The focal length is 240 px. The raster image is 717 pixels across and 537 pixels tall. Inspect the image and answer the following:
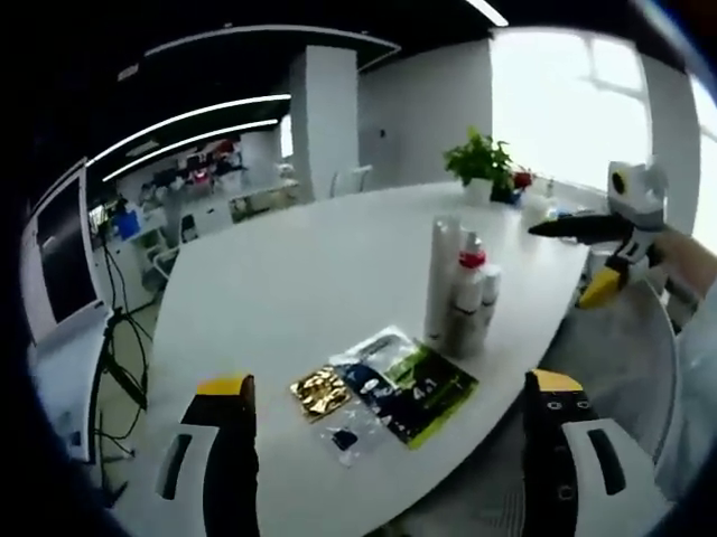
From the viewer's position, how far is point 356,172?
138.0 cm

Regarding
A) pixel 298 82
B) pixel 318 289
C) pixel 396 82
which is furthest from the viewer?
pixel 396 82

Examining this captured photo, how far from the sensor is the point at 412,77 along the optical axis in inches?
86.60

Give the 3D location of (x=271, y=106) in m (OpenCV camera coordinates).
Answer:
(-2.390, -3.683, 3.784)

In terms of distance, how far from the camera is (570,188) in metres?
1.516

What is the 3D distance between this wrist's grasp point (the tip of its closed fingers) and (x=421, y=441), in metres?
0.146

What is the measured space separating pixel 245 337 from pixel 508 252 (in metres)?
0.631

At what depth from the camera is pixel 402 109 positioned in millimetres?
2528

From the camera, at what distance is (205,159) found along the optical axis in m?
3.177

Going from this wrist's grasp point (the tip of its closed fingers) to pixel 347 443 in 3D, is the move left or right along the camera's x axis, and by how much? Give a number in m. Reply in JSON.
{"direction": "left", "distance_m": 0.032}

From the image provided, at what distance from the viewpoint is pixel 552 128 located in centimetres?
145.4

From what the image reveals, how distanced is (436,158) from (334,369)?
2837 millimetres

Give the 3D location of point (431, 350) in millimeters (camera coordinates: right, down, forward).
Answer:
(68, 101, 304)

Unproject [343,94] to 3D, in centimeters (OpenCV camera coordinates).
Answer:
(-45.2, -215.9, 219.4)

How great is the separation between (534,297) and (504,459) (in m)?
0.328

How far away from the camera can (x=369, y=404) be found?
0.239 m

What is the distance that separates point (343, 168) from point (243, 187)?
4.199ft

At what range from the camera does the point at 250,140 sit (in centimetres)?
414.0

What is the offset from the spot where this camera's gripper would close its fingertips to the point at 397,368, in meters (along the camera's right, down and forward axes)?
(0.023, 0.066, 0.157)

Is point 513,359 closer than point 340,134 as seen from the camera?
Yes

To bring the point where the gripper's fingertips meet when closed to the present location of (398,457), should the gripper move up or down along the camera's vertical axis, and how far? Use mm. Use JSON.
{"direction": "down", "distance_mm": 128}

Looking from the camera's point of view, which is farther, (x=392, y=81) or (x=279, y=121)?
(x=279, y=121)

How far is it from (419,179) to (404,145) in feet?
1.645

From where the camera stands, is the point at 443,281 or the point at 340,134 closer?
the point at 443,281

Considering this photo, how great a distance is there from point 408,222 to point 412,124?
8.100 ft

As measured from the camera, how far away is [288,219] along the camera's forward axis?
91.1 cm

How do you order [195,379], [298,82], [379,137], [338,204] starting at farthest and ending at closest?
[379,137] → [298,82] → [338,204] → [195,379]
